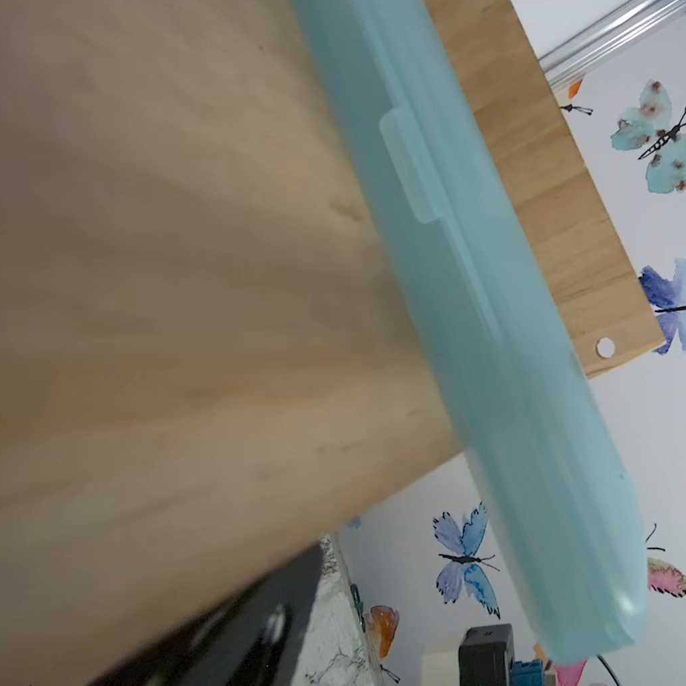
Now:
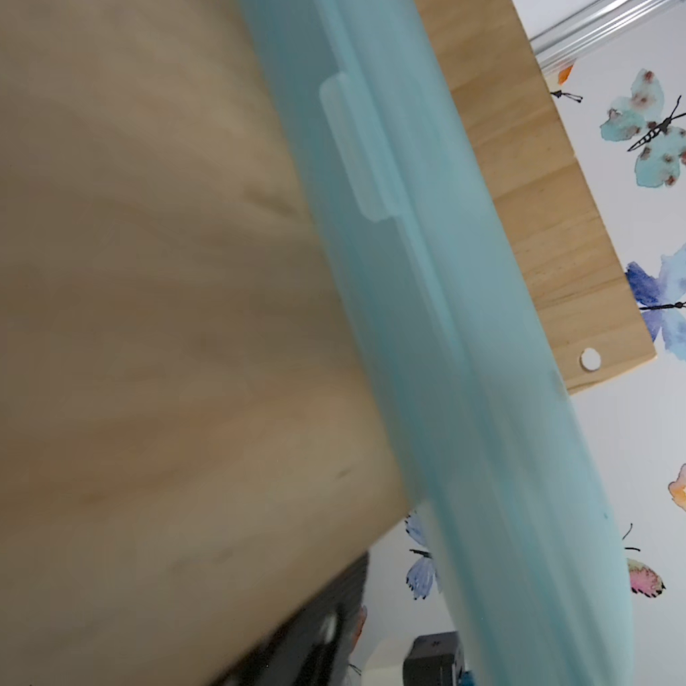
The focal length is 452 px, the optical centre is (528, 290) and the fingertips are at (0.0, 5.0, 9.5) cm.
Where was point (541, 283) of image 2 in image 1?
[558, 281]
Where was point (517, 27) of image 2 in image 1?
[529, 53]
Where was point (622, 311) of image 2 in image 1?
[632, 302]
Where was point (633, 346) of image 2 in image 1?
[643, 333]
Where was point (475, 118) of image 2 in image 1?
[495, 136]
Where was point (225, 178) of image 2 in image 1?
[316, 194]
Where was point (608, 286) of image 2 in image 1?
[619, 281]
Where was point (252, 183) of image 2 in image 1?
[333, 197]
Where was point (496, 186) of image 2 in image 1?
[516, 196]
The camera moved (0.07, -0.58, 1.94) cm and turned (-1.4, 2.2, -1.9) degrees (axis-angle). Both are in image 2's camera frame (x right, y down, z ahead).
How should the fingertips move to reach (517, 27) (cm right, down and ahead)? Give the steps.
Same point in image 1: (529, 53)
Lens distortion: small
Without the rotation = (529, 53) rotated by (1.4, -2.2, 1.9) degrees = (520, 39)
Parallax in y = 39 - 27 = 12 px
Pixels from centre = 39 - 290 = -251 px
Depth = (focal length × move down - pixels from centre × move ahead) / parallax = (452 × (-0.58) - (-251) × 1.94) / 12 = (-262.16 - (-486.94)) / 12 = 224.78 / 12 = 18.7 cm
Right of the camera ≈ -0.5 cm
Down from the camera ≈ -10.2 cm
From the fingertips = (right, down, depth) - fingertips = (-0.5, -10.2, 18.7) - (0.0, 5.0, 9.5) = (-0.5, -15.2, 9.2) cm
Would the fingertips close on that exact spot? no
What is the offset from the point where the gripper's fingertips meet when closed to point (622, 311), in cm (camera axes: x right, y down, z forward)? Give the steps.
Same point in image 1: (632, 302)
Lens distortion: small
Without the rotation = (632, 302) rotated by (1.4, -2.2, 1.9) degrees = (614, 294)
Parallax in y = 294 - 311 = -17 px
Pixels from centre = 294 - 290 = 4 px
Depth = (focal length × move down - pixels from centre × move ahead) / parallax = (452 × (-0.58) - 4 × 1.94) / (-17) = (-262.16 - 7.76) / (-17) = -269.92 / (-17) = 15.9 cm
Right of the camera = (x - centre x) × depth / focal length = (622 - 528) × 15.9 / 452 = 3.3 cm
Down from the camera = (y - centre y) × depth / focal length = (311 - 290) × 15.9 / 452 = 0.7 cm
From the fingertips = (right, down, depth) - fingertips = (3.3, 0.7, 15.9) - (0.0, 5.0, 9.5) = (3.3, -4.3, 6.4) cm
Would the fingertips close on that exact spot? no
